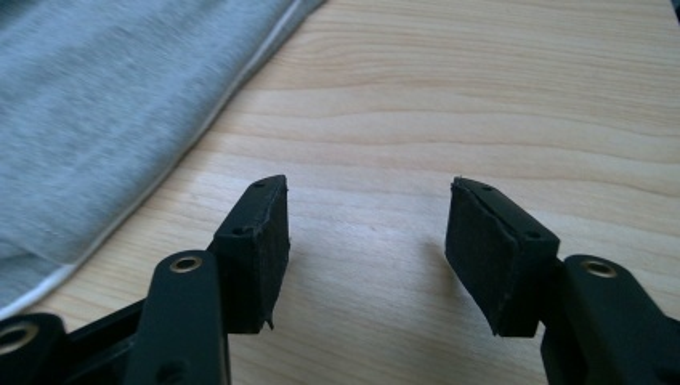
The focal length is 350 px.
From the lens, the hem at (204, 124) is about 13.9 cm away.
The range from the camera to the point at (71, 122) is 13.1 cm.
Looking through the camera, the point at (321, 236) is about 11.5 cm away.
